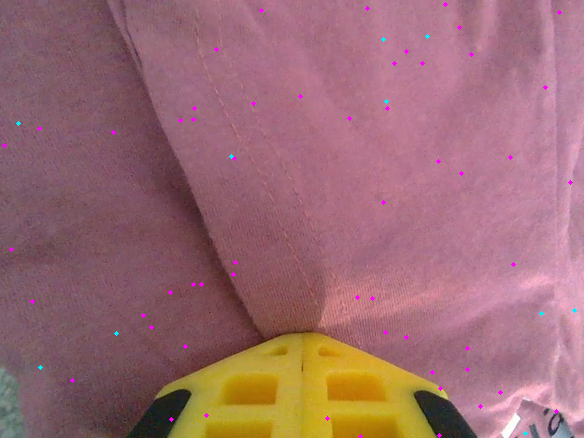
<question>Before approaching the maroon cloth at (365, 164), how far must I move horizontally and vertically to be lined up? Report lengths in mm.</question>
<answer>right 18 millimetres / up 42 millimetres</answer>
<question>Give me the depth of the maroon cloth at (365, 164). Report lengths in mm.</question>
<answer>103 millimetres</answer>
